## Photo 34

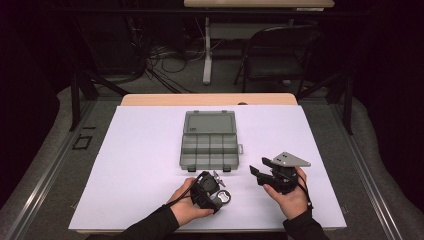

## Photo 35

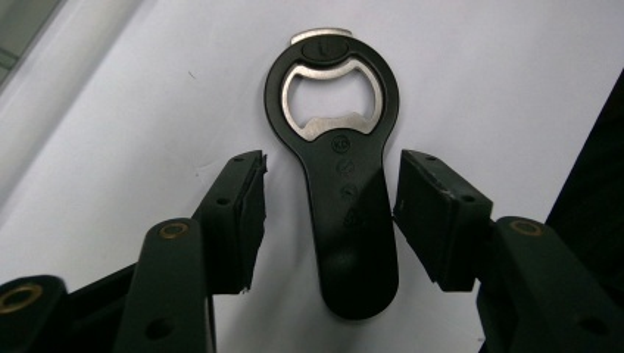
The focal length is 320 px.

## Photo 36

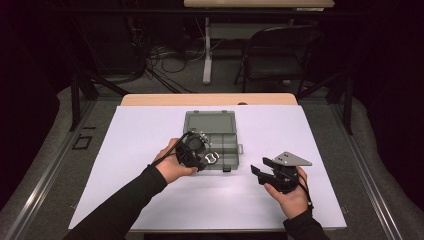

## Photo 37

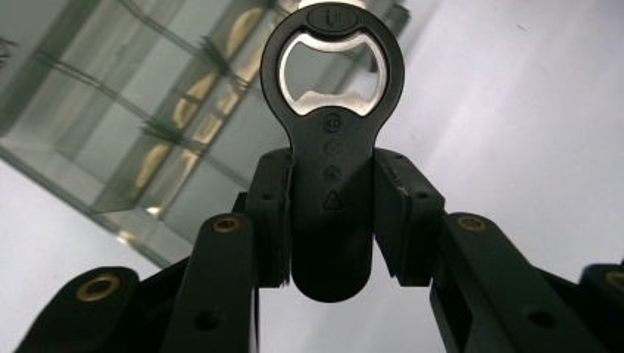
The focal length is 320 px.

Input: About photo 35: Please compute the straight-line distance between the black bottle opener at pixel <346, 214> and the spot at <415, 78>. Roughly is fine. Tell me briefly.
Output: That's roughly 0.06 m.
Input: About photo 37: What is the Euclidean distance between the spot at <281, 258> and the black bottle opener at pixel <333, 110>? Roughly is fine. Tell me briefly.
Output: Around 0.04 m.
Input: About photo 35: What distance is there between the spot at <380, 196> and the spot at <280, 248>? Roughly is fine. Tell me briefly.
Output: 0.04 m
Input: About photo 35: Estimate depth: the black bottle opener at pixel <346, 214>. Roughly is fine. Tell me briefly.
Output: It's 0.10 m away.
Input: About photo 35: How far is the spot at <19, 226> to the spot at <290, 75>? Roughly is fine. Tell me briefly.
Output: 0.10 m
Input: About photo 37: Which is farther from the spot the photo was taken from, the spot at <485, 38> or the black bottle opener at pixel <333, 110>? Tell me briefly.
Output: The spot at <485, 38> sits farther back.
